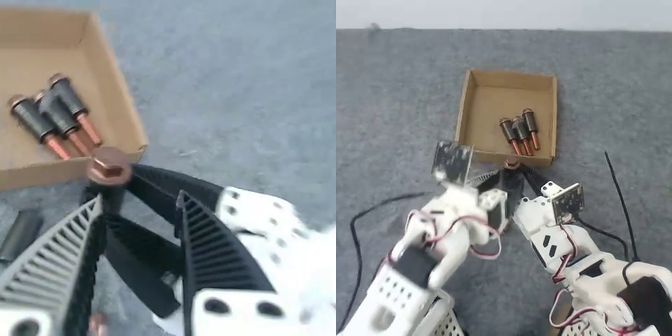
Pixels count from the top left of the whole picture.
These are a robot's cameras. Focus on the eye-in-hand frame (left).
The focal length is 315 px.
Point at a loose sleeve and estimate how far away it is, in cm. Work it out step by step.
Pixel: (20, 235)
Edges: (6, 264), (36, 208)
Apparent size = √((36 − 6)² + (264 − 208)²) = 64 px
Actual size ≈ 4.1 cm
Depth = focal length × actual size ÷ apparent size = 315 × 4.1 ÷ 64 = 20.2 cm
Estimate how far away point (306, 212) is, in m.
0.285
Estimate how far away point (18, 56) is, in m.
0.282
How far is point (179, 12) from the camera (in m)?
0.386
